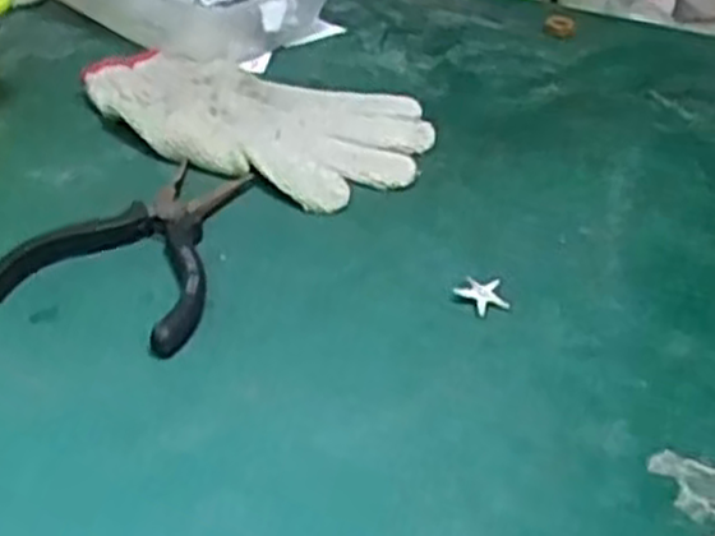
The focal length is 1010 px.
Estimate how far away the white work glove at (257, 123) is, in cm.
60.1
